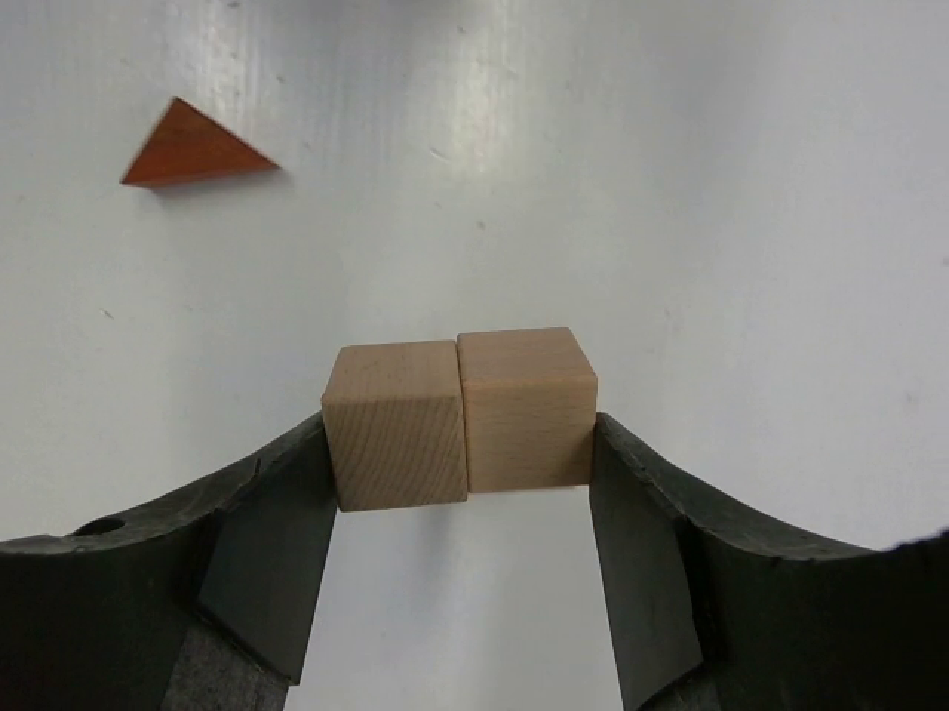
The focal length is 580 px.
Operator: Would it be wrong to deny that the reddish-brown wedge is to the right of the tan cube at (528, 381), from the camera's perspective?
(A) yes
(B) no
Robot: B
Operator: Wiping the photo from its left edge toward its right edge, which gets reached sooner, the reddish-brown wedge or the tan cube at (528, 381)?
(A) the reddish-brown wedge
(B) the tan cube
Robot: A
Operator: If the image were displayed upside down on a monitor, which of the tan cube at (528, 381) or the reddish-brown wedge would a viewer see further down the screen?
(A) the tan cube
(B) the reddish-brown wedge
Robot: B
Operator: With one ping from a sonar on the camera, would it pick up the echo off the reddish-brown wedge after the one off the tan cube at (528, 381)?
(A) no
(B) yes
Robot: B
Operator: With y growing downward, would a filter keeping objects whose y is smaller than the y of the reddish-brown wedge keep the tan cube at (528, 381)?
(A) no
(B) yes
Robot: A
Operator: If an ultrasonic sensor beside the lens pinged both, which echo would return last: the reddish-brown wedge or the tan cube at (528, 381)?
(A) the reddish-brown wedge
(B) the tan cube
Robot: A
